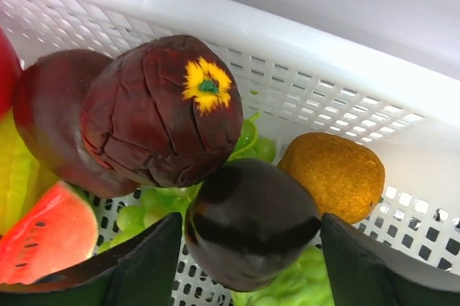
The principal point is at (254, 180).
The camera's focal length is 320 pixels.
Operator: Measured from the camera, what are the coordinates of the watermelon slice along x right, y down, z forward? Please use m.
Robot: (-0.129, 0.037, 0.190)
